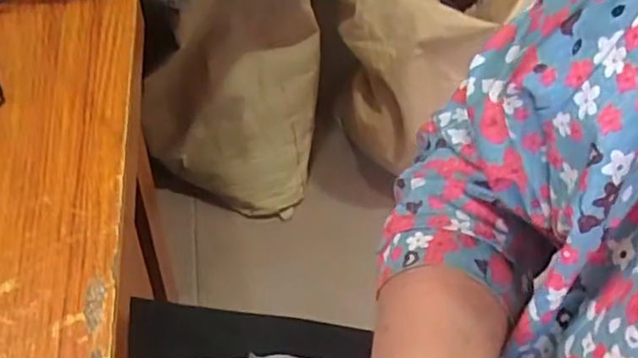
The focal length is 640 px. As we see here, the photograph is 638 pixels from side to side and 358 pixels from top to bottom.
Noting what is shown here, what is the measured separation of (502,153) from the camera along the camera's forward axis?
0.282 meters

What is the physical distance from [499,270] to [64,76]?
0.262 meters

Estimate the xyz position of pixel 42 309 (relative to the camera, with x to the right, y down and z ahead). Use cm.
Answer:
(-11.9, 5.6, 26.4)

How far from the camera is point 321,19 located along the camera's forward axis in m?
1.110

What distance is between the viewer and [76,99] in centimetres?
35.3

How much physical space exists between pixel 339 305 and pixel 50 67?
0.616 metres

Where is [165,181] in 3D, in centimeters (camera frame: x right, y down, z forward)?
(-27.1, 0.5, 110.1)

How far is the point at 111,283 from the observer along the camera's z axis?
27.4 cm

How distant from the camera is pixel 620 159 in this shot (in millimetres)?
214

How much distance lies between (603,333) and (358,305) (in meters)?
0.683

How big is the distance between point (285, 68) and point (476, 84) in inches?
29.59

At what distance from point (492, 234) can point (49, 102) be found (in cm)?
24.6

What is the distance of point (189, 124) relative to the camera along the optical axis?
3.374 feet

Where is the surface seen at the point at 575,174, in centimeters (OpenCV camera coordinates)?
(9.1, -0.1, 23.8)

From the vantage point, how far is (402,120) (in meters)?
0.981

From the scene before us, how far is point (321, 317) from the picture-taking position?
35.35 inches

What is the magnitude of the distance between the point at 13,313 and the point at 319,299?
2.195ft

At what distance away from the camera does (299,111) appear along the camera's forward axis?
1.063m
